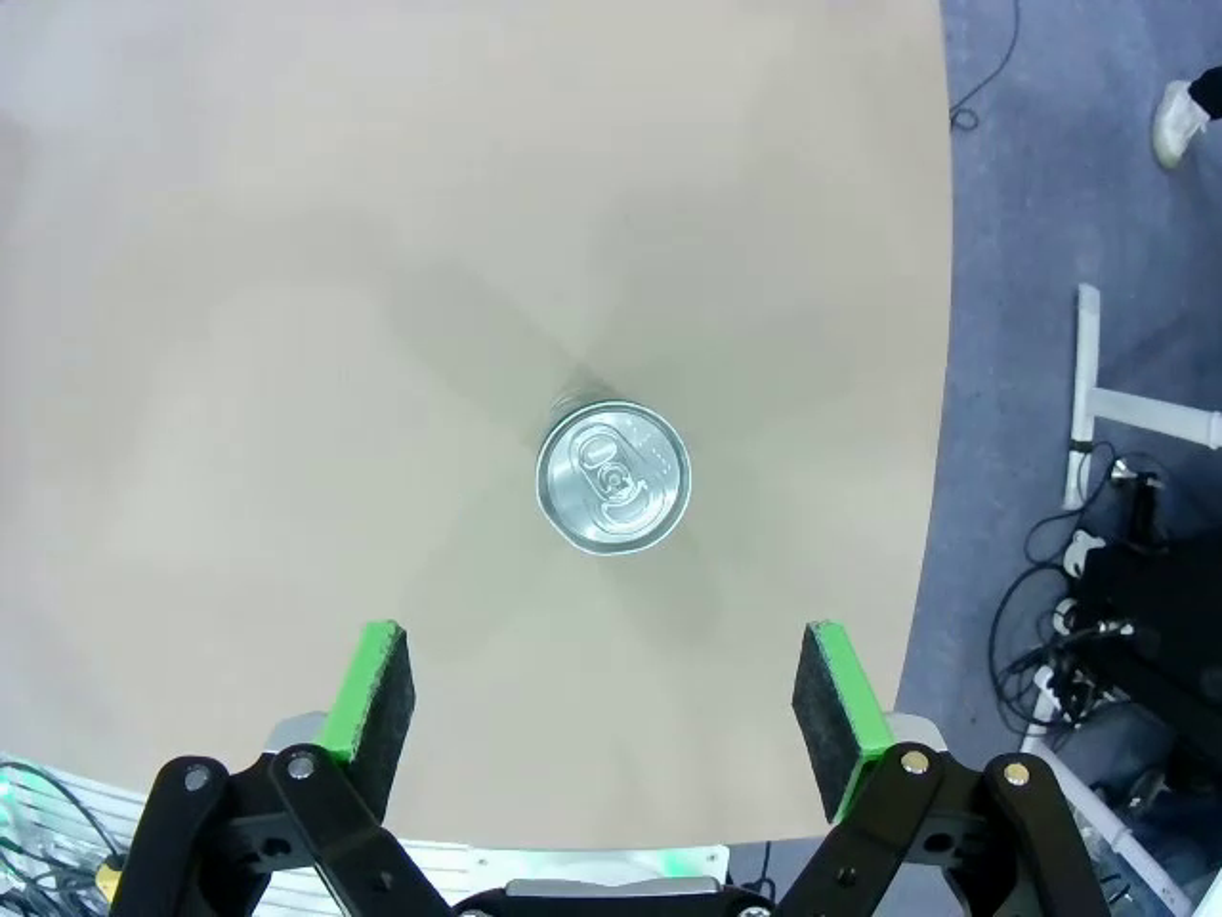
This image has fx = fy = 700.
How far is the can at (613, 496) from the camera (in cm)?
23.8
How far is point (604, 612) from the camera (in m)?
0.39
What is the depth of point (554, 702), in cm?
39.7
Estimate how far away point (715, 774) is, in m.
0.42
